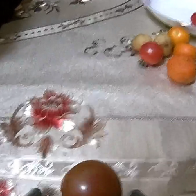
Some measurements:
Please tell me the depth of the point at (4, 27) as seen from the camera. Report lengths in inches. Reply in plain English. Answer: The distance from the camera to the point at (4, 27) is 13.9 inches.
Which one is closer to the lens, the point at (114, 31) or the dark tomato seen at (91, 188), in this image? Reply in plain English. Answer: Out of the point at (114, 31) and the dark tomato seen at (91, 188), closest to the camera is the dark tomato seen at (91, 188).
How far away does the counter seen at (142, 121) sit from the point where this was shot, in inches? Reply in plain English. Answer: The distance from the camera to the counter seen at (142, 121) is 8.1 inches.
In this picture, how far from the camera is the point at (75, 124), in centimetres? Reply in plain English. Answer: In camera coordinates, the point at (75, 124) has a depth of 20.3 centimetres.
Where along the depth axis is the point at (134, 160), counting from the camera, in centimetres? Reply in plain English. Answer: The camera is separated from the point at (134, 160) by 17.7 centimetres.
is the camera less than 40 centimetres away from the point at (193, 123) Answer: Yes
